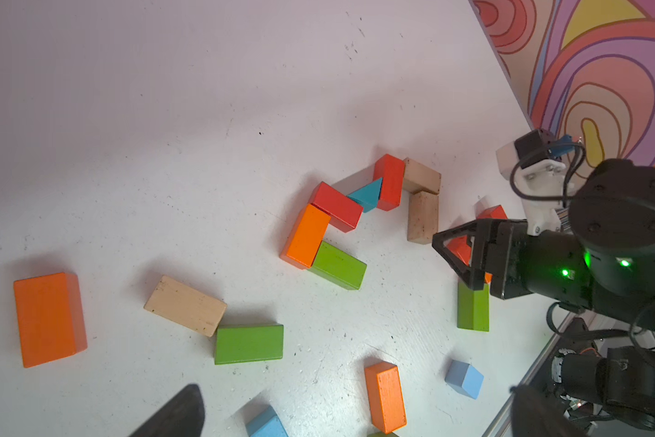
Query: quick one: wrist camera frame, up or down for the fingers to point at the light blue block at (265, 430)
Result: down
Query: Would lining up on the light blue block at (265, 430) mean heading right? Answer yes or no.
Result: no
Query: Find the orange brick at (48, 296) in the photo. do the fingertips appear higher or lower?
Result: lower
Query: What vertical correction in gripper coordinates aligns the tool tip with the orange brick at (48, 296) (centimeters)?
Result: down 5.9 centimeters
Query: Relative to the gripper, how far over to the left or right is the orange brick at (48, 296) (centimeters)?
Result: left 22.6 centimeters
